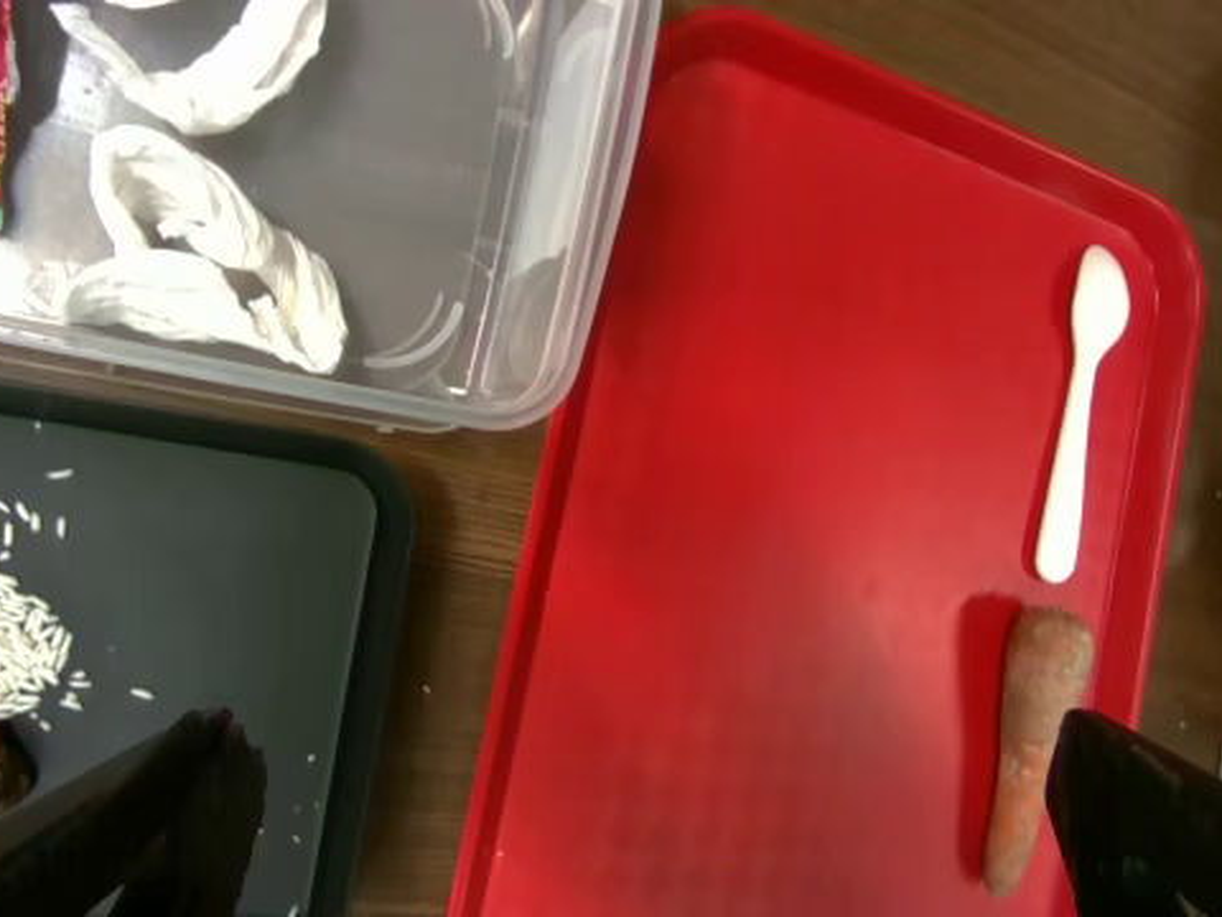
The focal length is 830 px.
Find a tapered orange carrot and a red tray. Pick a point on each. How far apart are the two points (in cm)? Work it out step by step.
Tapered orange carrot: pixel (1047, 650), depth: about 34.6 cm
Red tray: pixel (775, 576), depth: about 33.1 cm
Difference across the image: about 12.2 cm
Depth difference = 34.6 - 33.1 = 1.5 cm
Distance = sqrt(difference across the image^2 + depth difference^2) = sqrt(12.2^2 + 1.5^2) = 12.3 cm
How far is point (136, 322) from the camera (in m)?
0.239
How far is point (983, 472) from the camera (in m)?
0.365
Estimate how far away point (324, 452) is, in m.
0.270
